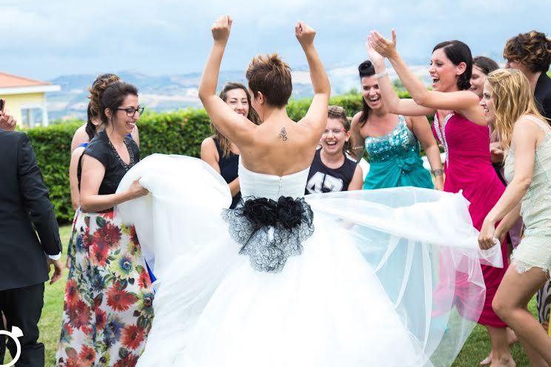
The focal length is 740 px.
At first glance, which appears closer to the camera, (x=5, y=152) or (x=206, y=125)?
(x=5, y=152)

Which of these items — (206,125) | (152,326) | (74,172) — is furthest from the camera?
(206,125)

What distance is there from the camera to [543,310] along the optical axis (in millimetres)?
6072

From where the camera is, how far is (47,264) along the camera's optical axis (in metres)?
4.89

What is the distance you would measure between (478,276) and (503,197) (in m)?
0.60

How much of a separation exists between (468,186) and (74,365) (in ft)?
10.6

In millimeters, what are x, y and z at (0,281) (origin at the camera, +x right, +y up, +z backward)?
(-1698, -605, -4560)

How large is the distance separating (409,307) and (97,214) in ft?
7.25

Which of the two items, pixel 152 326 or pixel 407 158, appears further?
pixel 407 158

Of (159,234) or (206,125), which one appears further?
(206,125)

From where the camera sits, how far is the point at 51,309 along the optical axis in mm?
8660

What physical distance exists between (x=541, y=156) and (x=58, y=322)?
219 inches

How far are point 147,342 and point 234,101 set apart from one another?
2.27 metres

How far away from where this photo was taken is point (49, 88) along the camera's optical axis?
4697 cm

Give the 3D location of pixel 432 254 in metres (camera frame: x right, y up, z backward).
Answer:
(1.01, -0.46, -4.75)

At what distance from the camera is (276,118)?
13.6 ft

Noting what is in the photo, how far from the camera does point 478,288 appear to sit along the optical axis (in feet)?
15.7

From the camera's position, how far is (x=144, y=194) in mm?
5002

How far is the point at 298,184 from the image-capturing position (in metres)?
4.24

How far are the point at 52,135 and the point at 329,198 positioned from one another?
11.7 metres

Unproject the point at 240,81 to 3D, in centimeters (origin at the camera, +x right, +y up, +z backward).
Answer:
(-30, 86, -621)

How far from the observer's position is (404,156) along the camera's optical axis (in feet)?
21.3

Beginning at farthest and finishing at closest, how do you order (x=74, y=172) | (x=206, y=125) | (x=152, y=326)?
(x=206, y=125) > (x=74, y=172) > (x=152, y=326)
